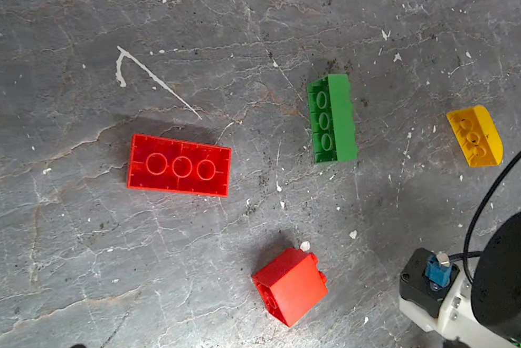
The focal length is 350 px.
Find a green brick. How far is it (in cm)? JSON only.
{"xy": [332, 119], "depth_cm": 27.3}
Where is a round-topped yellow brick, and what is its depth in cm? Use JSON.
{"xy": [474, 135], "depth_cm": 36.9}
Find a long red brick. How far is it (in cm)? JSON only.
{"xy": [179, 164], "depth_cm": 23.1}
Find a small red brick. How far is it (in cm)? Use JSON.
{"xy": [291, 286], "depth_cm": 24.7}
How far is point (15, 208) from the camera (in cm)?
20.5
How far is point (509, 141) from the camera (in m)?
0.426
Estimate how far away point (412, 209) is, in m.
0.348
